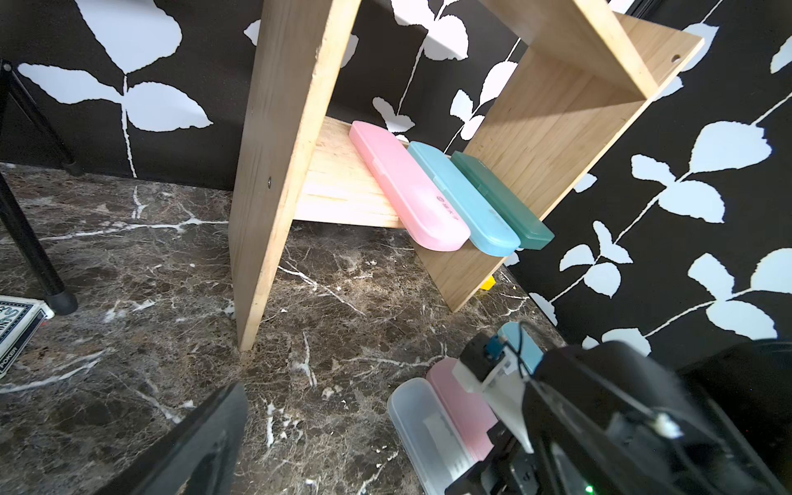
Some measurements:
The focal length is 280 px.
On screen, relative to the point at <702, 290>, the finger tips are lower.
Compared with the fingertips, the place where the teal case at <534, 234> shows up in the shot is higher.
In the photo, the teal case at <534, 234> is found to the right of the gripper.
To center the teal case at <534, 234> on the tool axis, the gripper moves 0.192 m to the right and 0.070 m down.
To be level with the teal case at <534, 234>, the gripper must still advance 0.267 m.
